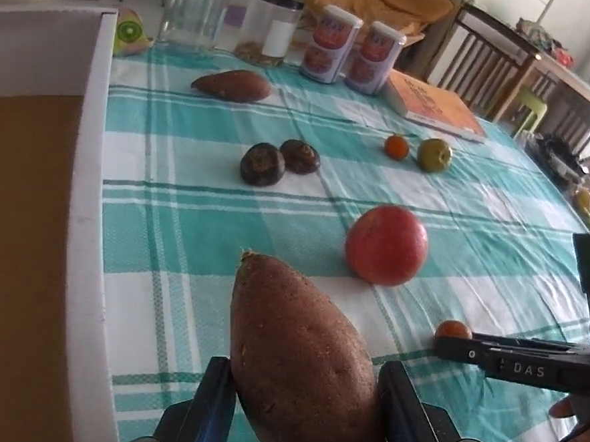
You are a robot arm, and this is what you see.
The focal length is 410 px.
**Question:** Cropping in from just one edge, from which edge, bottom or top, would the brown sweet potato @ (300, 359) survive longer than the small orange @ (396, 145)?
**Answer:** top

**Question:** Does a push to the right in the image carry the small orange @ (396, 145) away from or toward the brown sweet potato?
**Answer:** away from

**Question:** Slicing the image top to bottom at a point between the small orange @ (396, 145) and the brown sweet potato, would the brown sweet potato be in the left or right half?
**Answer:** left

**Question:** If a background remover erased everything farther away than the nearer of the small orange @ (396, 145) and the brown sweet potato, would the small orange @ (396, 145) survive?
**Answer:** no

